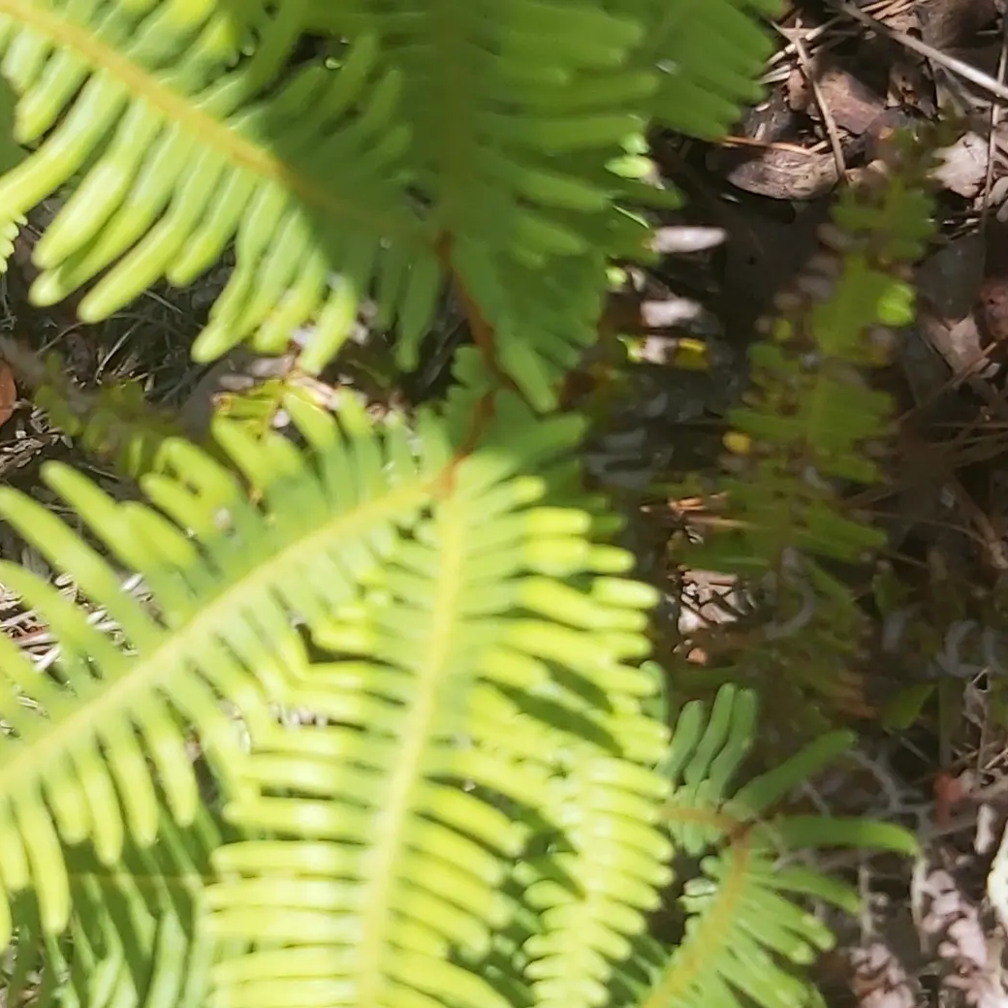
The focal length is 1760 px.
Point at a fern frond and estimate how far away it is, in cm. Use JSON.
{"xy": [822, 436], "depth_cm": 40.1}
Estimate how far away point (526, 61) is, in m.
0.313
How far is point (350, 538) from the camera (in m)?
0.331
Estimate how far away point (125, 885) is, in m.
0.378
